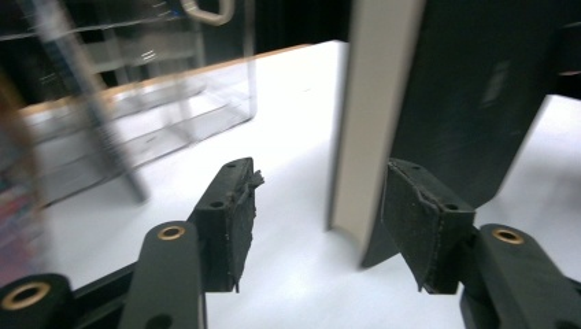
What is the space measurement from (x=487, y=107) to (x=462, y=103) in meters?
0.026

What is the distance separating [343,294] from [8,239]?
172mm

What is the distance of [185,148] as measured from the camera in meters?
0.283

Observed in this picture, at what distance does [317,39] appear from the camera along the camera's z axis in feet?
5.034

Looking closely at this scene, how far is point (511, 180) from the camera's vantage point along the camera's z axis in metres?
0.264

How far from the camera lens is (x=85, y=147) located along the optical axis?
0.275m

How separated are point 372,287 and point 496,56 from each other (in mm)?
140

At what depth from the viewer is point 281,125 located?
32.7 centimetres

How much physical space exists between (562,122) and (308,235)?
367 mm

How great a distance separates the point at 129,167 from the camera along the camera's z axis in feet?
0.655

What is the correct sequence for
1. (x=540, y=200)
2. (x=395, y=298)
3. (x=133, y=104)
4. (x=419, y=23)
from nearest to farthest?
(x=419, y=23) < (x=395, y=298) < (x=540, y=200) < (x=133, y=104)

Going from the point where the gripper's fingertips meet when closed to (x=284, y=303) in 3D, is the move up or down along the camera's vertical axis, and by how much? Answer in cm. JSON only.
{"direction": "down", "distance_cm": 6.9}

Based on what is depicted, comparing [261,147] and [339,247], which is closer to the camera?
[339,247]

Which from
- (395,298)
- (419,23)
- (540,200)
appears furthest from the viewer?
(540,200)

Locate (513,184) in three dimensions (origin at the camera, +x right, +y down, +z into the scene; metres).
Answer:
(0.195, 0.017, 0.259)

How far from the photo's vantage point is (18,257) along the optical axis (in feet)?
0.472

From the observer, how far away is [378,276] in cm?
18.1

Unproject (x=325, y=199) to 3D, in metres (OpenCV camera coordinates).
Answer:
(0.027, 0.027, 0.235)

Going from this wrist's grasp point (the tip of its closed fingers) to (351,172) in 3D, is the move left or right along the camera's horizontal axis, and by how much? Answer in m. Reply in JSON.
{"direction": "right", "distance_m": 0.026}

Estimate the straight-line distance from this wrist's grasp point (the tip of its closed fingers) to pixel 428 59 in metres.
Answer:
0.075

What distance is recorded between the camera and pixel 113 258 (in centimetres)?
18.3

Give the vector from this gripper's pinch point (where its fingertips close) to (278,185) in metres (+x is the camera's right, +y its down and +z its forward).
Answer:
(-0.020, 0.010, 0.132)

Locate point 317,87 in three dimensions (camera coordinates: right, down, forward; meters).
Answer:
(0.037, -0.110, 0.421)

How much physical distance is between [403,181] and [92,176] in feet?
0.831

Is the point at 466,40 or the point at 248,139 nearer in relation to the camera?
the point at 466,40

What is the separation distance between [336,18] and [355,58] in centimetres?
153.0
